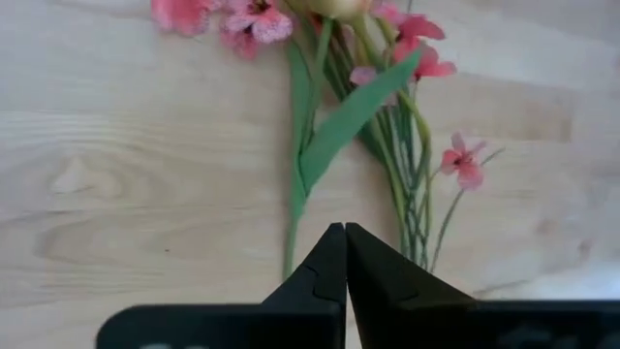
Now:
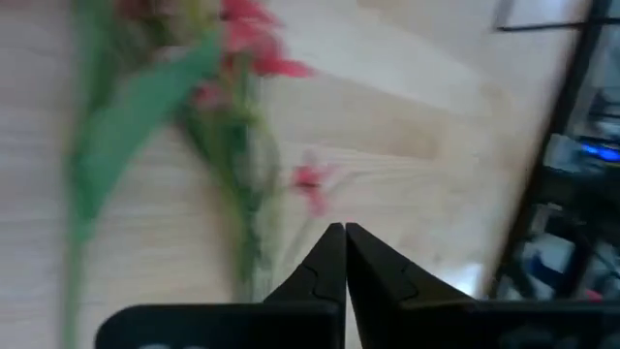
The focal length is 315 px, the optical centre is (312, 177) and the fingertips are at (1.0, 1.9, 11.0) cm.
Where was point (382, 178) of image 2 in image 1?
[523, 159]
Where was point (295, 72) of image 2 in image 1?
[442, 73]
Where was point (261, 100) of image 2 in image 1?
[416, 99]
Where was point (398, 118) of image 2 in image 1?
[535, 101]
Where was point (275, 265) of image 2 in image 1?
[427, 241]
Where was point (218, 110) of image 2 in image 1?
[384, 110]
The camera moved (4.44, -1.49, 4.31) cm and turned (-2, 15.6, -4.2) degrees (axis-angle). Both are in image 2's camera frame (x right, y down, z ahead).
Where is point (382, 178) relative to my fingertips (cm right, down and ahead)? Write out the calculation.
Same point in image 1: (523, 159)
Lens distortion: small
Corrected for the turn = (523, 159) rotated by (2, -15.6, 4.2) degrees = (417, 162)
Shift in x = 417 - 382 = 35 px
Pixels from centre = 417 - 312 = 105 px
Depth = (focal length * move right - pixels from centre * move ahead) / shift = (315 * 4.44 - 105 * 4.31) / 35 = (1398.6 - 452.55) / 35 = 946.05 / 35 = 27.0 cm
Right of the camera = (x - centre x) * depth / focal length = (382 - 312) * 27.0 / 315 = 6.0 cm
Down from the camera = (y - centre y) * depth / focal length = (178 - 177) * 27.0 / 315 = 0.1 cm
Offset = (right, down, depth) - fingertips = (6.0, 0.1, 27.0) - (1.0, 1.9, 11.0) = (5.0, -1.8, 16.0) cm
Between the fingers? no
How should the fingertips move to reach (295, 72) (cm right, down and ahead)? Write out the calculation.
Same point in image 1: (442, 73)
Lens distortion: small
Corrected for the turn = (442, 73) rotated by (2, -15.6, 4.2) degrees = (358, 75)
Shift in x = 358 - 295 = 63 px
Pixels from centre = 358 - 312 = 46 px
Depth = (focal length * move right - pixels from centre * move ahead) / shift = (315 * 4.44 - 46 * 4.31) / 63 = (1398.6 - 198.26) / 63 = 1200.34 / 63 = 19.1 cm
Right of the camera = (x - centre x) * depth / focal length = (295 - 312) * 19.1 / 315 = -1.0 cm
Down from the camera = (y - centre y) * depth / focal length = (72 - 177) * 19.1 / 315 = -6.4 cm
Offset = (right, down, depth) - fingertips = (-1.0, -6.4, 19.1) - (1.0, 1.9, 11.0) = (-2.0, -8.3, 8.1) cm
Between the fingers? no
